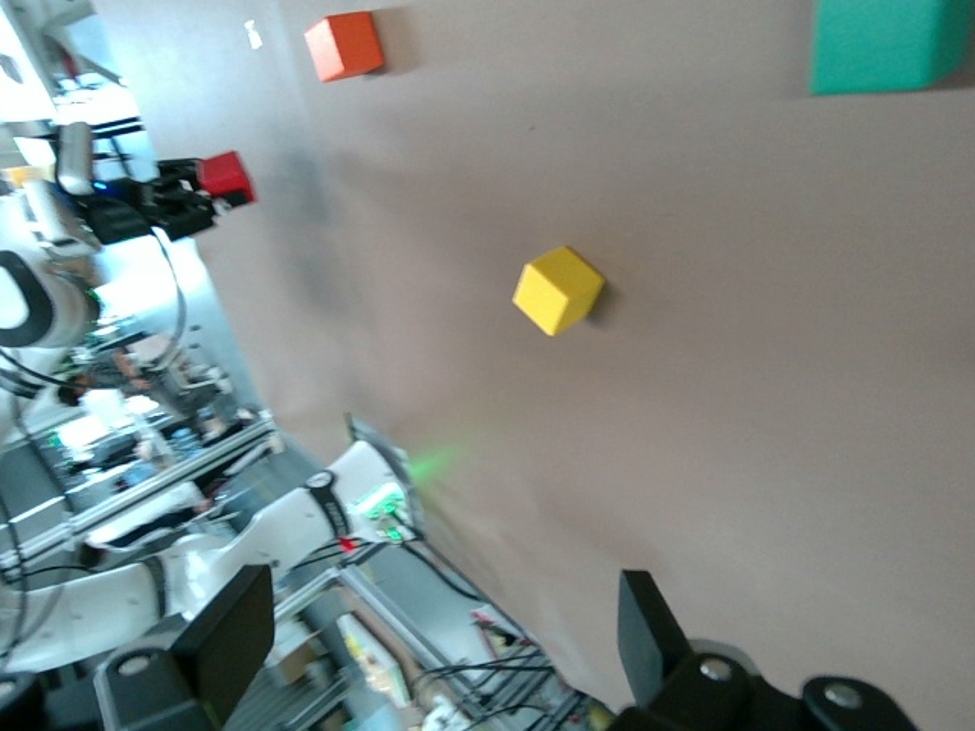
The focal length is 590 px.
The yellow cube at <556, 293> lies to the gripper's right.
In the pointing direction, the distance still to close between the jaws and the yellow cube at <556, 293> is 13.1 inches.
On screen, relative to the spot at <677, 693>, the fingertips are higher.
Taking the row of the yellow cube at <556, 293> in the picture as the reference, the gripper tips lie below it.
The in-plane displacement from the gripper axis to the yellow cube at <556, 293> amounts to 2.7 inches to the right and 3.3 inches up.
